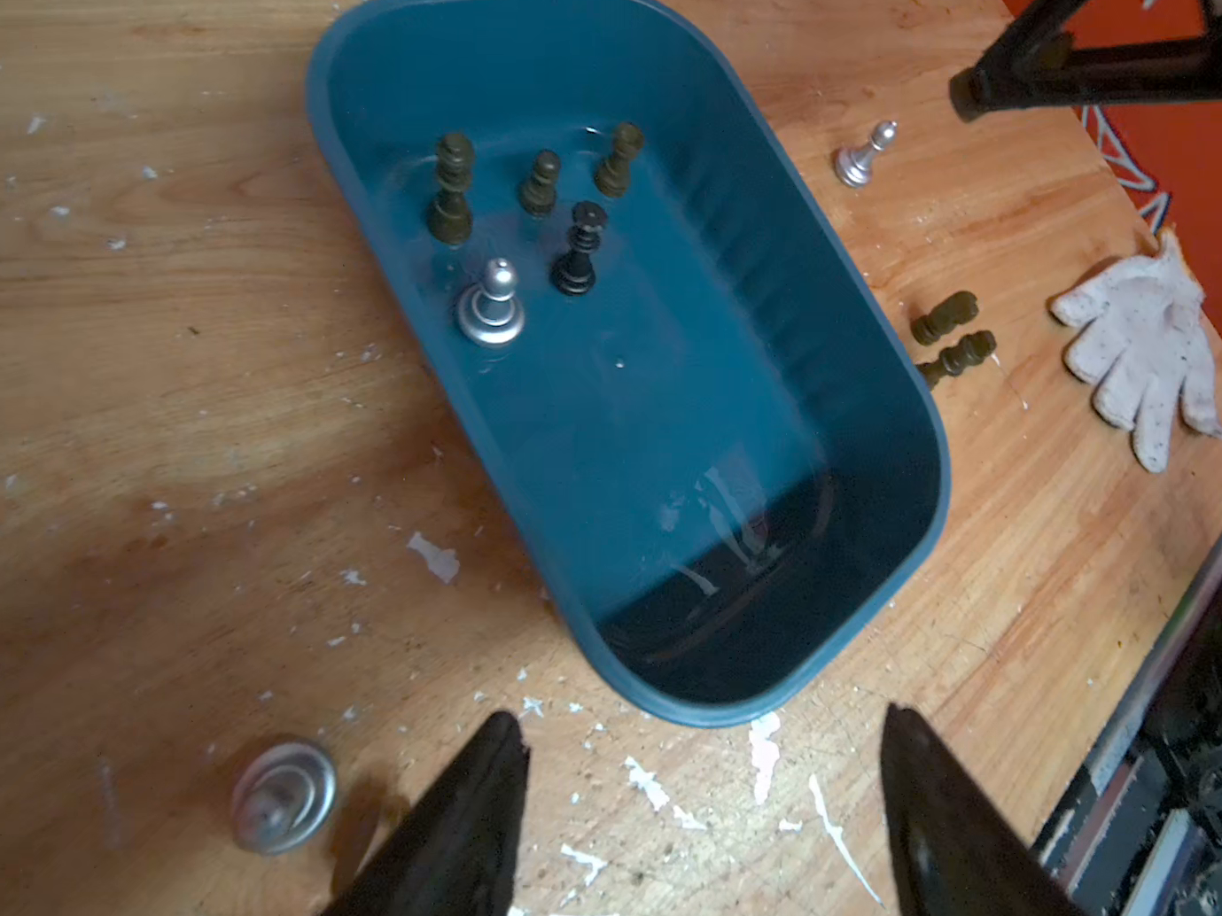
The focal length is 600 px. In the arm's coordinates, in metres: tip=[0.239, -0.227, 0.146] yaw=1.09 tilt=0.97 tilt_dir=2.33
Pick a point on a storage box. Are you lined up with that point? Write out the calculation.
Storage box: at (665, 455)
Going straight down, the gripper lands at: (533, 712)
Gap right in the image ≈ 0.045 m
Gap up in the image ≈ 0.091 m
Image right, in the arm's axes = (cos(yaw), sin(yaw)) = (cos(1.09), sin(1.09)) = (0.462, 0.887)
Image up, in the arm's axes = (-sin(yaw), cos(yaw)) = (-0.887, 0.462)
Move = gap right × image right + gap up × image up = 0.045 × (0.462, 0.887) + 0.091 × (-0.887, 0.462) = (-0.060, 0.082) m
Target = tip + move = (0.239, -0.227) + (-0.060, 0.082) = (0.179, -0.145) m
Distance to move = √((-0.060)² + 0.082²) = 0.102 m
Lined up (within 0.02 m)? 0.102 ≥ 0.02, so no
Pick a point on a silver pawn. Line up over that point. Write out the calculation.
Silver pawn: at (866, 154)
Going straight down, the gripper lands at: (533, 712)
Gap right in the image ≈ 0.163 m
Gap up in the image ≈ 0.282 m
Image right, in the arm's axes = (cos(yaw), sin(yaw)) = (cos(1.09), sin(1.09)) = (0.462, 0.887)
Image up, in the arm's axes = (-sin(yaw), cos(yaw)) = (-0.887, 0.462)
Move = gap right × image right + gap up × image up = 0.163 × (0.462, 0.887) + 0.282 × (-0.887, 0.462) = (-0.175, 0.275) m
Target = tip + move = (0.239, -0.227) + (-0.175, 0.275) = (0.064, 0.048) m
Distance to move = √((-0.175)² + 0.275²) = 0.326 m
Lined up before the move (within 0.02 m)? 0.326 ≥ 0.02, so no
